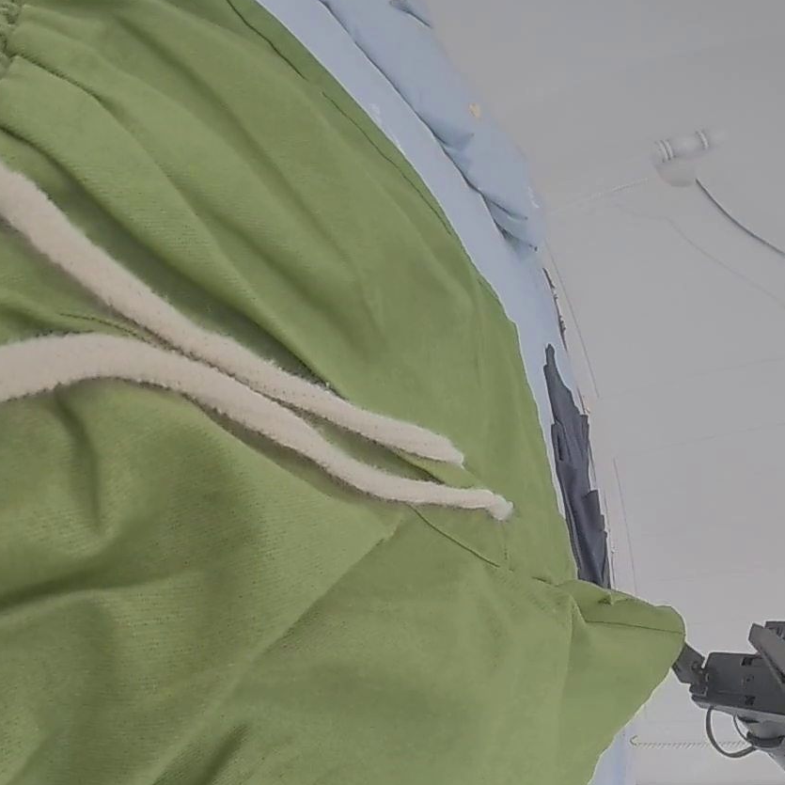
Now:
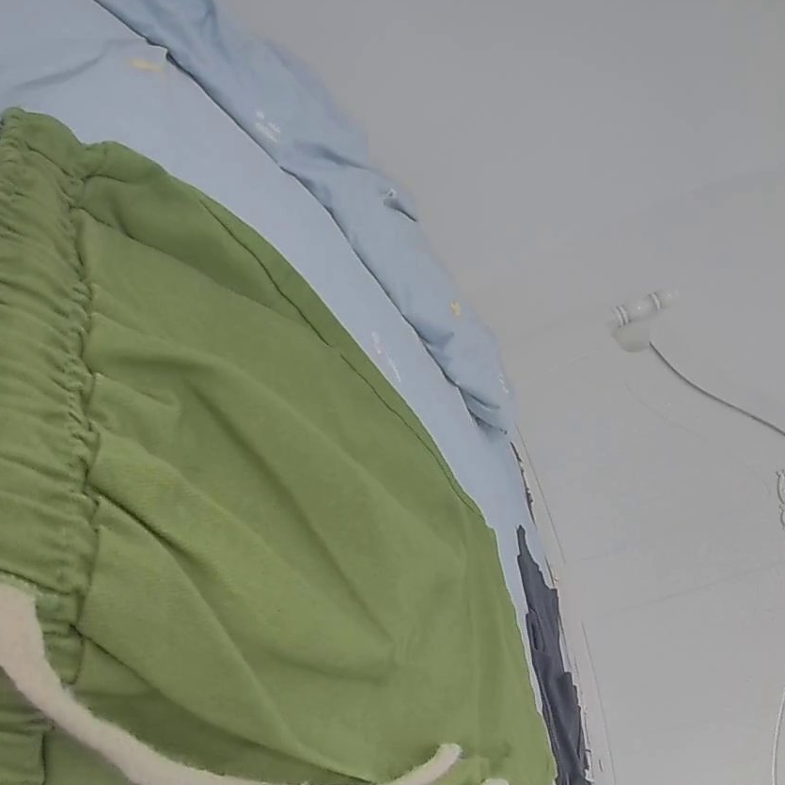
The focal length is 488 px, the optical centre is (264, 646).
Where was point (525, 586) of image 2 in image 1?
[550, 395]
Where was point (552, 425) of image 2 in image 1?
[588, 255]
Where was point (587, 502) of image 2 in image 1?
[623, 335]
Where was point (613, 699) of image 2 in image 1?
[642, 541]
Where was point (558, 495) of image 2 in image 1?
[593, 327]
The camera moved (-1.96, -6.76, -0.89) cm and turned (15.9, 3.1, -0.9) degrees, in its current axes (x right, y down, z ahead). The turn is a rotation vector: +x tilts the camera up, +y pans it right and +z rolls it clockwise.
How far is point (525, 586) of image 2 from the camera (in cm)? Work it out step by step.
In image 1: (550, 395)
Lens distortion: too large to triangulate
Estimated depth ≈ 60.2 cm
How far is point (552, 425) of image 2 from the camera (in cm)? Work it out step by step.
In image 1: (588, 255)
Lens distortion: too large to triangulate
Estimated depth ≈ 102.4 cm
